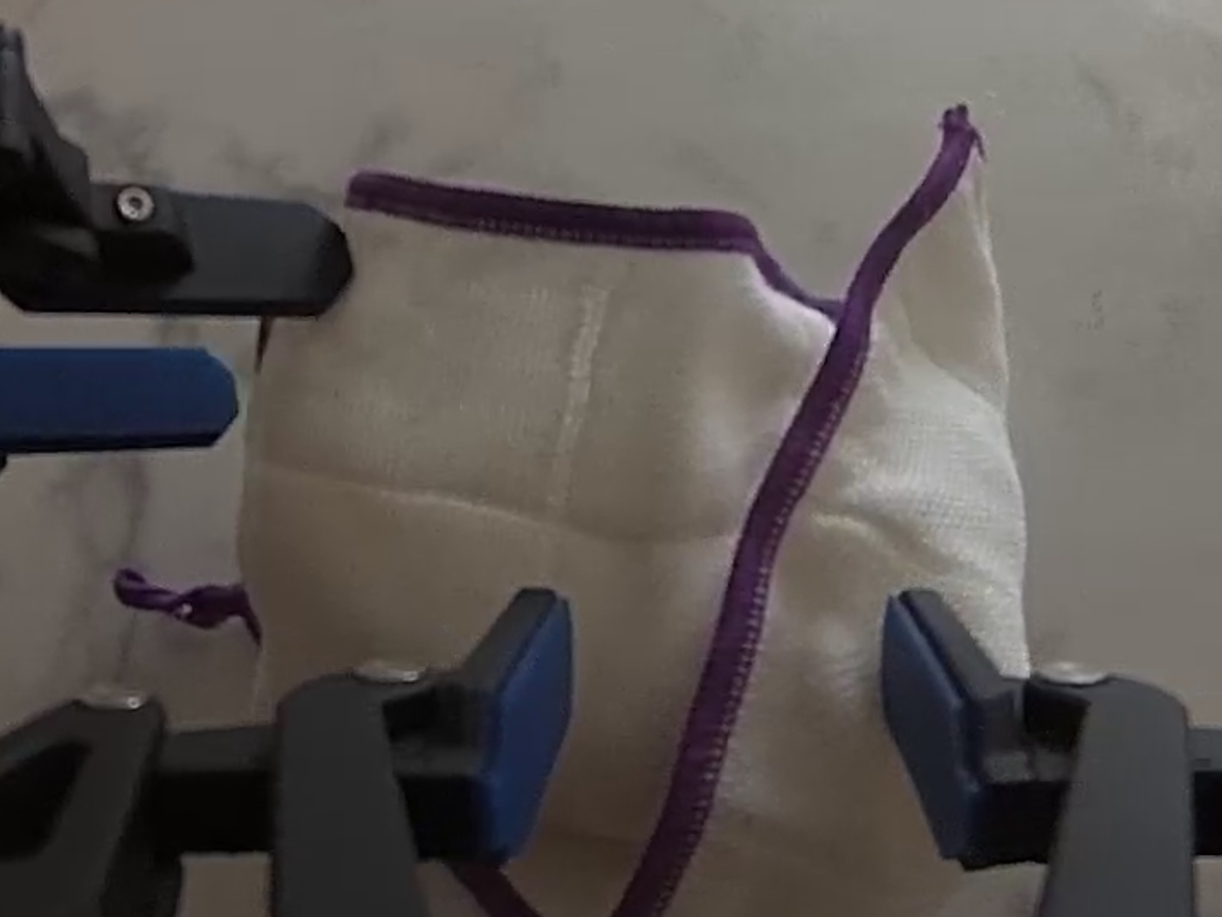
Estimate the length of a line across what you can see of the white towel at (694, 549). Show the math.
Real size ≈ 11.1 cm
Opposite edges: (255, 598), (1021, 513)
Size in pixels = √((1021 − 255)² + (598 − 513)²) = 771 px
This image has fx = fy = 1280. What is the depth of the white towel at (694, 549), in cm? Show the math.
Distance from the camera = focal length × real size ÷ size in pixels = 1280 × 11.1 ÷ 771 = 18.4 cm
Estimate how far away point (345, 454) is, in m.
0.168
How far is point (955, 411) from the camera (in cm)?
18.9
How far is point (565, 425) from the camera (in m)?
0.168
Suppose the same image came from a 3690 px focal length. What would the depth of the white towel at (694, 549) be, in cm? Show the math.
Distance from the camera = focal length × real size ÷ size in pixels = 3690 × 11.1 ÷ 771 = 53.1 cm
